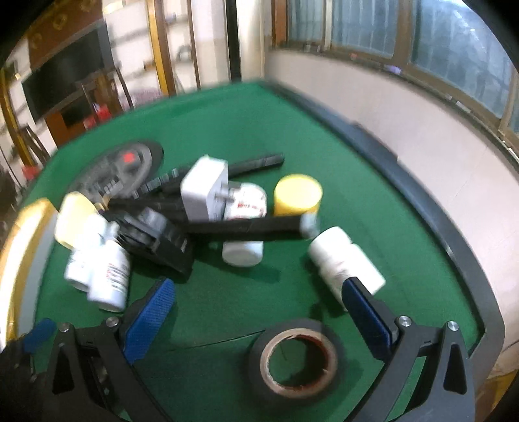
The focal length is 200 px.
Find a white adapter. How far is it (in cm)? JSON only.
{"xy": [203, 188], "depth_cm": 12.8}
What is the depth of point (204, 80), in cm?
172.3
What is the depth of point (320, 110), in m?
0.35
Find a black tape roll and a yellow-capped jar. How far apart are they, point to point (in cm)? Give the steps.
Black tape roll: pixel (297, 360), depth ≈ 10.9 cm
Yellow-capped jar: pixel (297, 195), depth ≈ 16.1 cm
Offset in the image plane ≈ 11.6 cm
Depth offset = 16.1 - 10.9 = 5.2 cm
Distance = sqrt(offset in the image plane^2 + depth offset^2) = sqrt(11.6^2 + 5.2^2) = 12.7 cm
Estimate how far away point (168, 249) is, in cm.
12.2
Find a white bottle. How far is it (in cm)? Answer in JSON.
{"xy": [344, 263], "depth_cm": 12.4}
